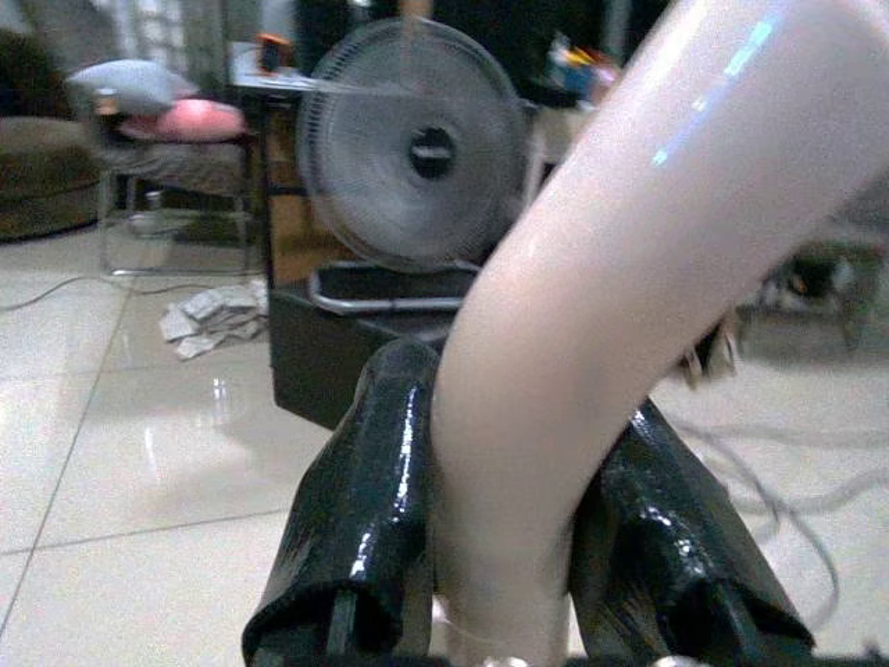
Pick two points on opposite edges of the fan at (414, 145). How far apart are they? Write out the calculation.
Real size ≈ 40.5 cm
Edges: (299, 141), (522, 150)
Size in pixels = sqrt((522 - 299)^2 + (150 - 141)^2) = 223 px
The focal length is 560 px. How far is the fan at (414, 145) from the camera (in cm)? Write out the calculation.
Depth = focal length * real size / size in pixels = 560 * 40.5 / 223 = 101.7 cm
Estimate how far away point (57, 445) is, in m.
1.062
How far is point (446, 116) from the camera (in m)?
0.976
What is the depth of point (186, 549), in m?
0.905
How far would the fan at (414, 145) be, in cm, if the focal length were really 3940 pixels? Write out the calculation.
Depth = focal length * real size / size in pixels = 3940 * 40.5 / 223 = 715.6 cm
